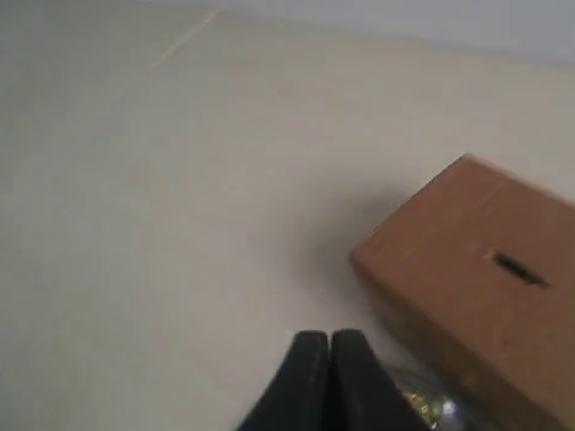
[request] Hey, which is nearer the camera, the box @ column 545, row 306 or the spot at column 15, row 64?
[reply] the box @ column 545, row 306
[request] From the camera's point of view, is the spot at column 254, row 250 or the spot at column 570, row 305 farther away?
[reply] the spot at column 254, row 250
[request] Farther one, the spot at column 158, row 72 or the spot at column 509, row 380?
[reply] the spot at column 158, row 72
[request] Which has the larger depth value, the spot at column 92, row 397 or the spot at column 551, row 203?
[reply] the spot at column 92, row 397
